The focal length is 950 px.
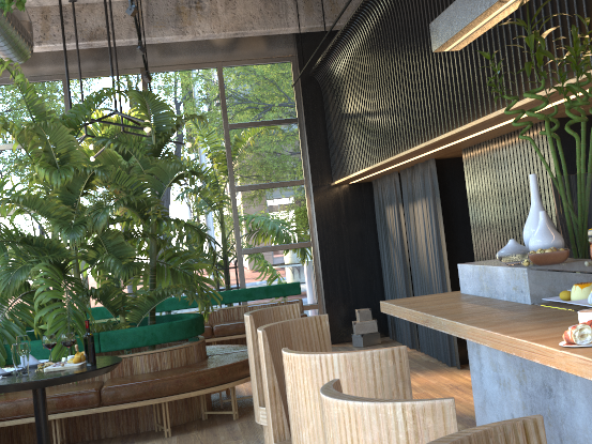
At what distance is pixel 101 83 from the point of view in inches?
481

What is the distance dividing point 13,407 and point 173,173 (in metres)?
2.36

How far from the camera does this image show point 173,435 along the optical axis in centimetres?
756

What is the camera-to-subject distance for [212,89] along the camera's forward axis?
12.4 meters

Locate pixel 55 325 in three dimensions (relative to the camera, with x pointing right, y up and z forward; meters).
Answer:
(-1.85, -0.80, 7.54)

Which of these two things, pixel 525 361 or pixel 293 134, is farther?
pixel 293 134

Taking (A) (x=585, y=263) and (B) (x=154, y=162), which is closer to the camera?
(A) (x=585, y=263)

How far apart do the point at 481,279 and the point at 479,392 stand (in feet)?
2.07

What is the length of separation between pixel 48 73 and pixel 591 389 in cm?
992

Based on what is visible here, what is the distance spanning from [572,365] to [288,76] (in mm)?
10286

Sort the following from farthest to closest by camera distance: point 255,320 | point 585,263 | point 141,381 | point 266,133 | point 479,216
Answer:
1. point 266,133
2. point 479,216
3. point 141,381
4. point 255,320
5. point 585,263

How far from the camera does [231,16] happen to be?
37.8 ft

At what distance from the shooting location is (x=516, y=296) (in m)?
4.04

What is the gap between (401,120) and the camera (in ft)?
27.1

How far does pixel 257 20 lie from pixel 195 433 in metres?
5.76

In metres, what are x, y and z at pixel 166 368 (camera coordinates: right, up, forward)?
(-1.06, -1.20, 7.97)

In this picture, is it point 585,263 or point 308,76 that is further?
point 308,76

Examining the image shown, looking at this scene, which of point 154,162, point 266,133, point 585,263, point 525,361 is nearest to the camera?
point 585,263

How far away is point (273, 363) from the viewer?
3.57m

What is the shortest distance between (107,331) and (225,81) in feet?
17.3

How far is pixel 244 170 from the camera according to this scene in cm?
1239

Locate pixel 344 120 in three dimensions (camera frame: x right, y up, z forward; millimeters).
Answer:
(563, 1192, 11070)

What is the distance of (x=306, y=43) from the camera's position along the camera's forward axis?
1229cm
